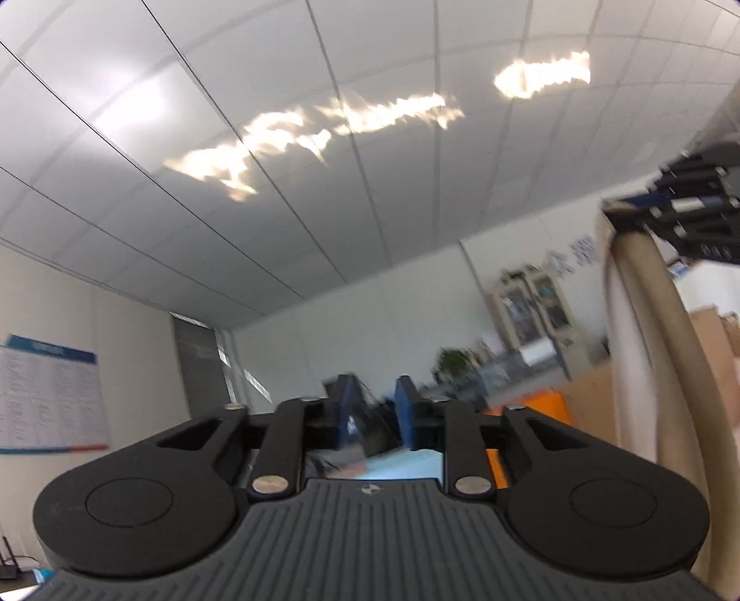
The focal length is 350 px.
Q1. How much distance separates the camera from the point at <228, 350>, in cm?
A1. 438.9 centimeters

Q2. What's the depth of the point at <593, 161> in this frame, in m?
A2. 3.095 meters

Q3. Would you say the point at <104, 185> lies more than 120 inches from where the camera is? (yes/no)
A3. no

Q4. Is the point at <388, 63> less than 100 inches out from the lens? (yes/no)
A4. yes

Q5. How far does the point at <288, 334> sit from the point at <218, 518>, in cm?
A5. 457.9 centimeters

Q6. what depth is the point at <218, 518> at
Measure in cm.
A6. 4.8 centimeters

